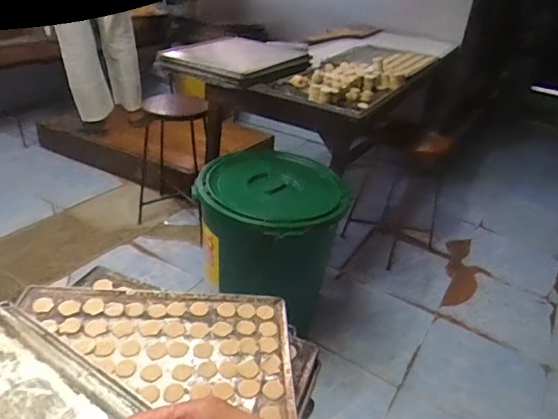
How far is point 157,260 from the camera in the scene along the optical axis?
6.341ft

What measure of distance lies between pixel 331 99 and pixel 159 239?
3.419 ft

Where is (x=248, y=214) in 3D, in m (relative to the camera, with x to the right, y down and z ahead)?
(-0.084, 0.014, 1.269)

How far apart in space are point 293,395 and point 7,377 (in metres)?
0.432

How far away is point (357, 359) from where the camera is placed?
155.9 cm

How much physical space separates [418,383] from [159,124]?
5.231ft

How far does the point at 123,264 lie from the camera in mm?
1860

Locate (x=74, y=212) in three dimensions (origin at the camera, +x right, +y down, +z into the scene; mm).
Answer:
(-949, 14, 2161)

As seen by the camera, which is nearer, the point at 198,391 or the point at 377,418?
the point at 198,391

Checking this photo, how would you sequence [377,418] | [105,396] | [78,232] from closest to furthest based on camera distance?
1. [105,396]
2. [377,418]
3. [78,232]

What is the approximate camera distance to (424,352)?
5.579 ft

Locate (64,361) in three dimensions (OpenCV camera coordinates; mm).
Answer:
(-179, 127, 388)

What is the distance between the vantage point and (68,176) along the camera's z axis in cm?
247.5

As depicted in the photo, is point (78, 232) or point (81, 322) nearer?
point (81, 322)

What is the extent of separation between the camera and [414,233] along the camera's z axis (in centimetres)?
225.9

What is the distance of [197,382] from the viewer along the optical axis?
703 millimetres

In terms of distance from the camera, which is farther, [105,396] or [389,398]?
[389,398]

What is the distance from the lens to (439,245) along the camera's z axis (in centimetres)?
220.1

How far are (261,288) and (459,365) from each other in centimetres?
77.0

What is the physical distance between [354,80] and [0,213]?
1683 millimetres

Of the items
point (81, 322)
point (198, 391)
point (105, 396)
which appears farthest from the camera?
point (81, 322)

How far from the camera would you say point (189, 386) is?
695mm

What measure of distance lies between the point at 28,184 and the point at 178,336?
6.447 ft
